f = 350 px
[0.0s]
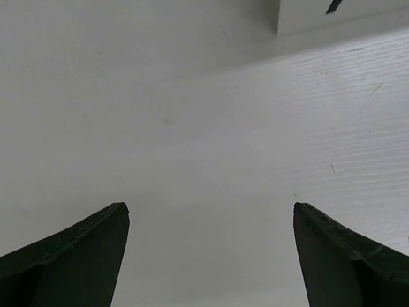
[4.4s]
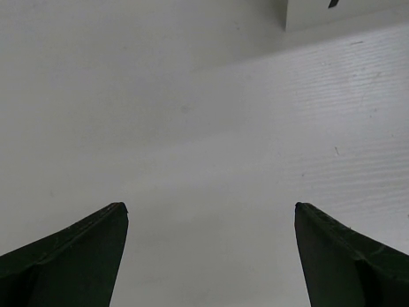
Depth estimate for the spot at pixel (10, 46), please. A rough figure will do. 339 millimetres
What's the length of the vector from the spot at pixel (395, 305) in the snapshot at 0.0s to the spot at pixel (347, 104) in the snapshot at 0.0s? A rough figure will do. 214 millimetres
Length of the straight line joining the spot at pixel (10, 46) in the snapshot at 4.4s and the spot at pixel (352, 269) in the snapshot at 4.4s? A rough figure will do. 363 millimetres
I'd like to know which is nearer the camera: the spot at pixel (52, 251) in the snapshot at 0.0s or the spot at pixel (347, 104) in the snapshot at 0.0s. The spot at pixel (52, 251) in the snapshot at 0.0s
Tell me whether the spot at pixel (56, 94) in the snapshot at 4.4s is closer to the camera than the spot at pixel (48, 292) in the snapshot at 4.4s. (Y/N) N
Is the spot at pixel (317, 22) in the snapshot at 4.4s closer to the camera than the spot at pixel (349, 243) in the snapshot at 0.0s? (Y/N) N
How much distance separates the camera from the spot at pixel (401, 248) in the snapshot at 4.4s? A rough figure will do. 274 millimetres
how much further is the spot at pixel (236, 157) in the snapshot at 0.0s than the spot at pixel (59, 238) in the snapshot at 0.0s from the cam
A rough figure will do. 168 millimetres
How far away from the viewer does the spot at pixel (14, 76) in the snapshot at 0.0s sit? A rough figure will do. 300 millimetres
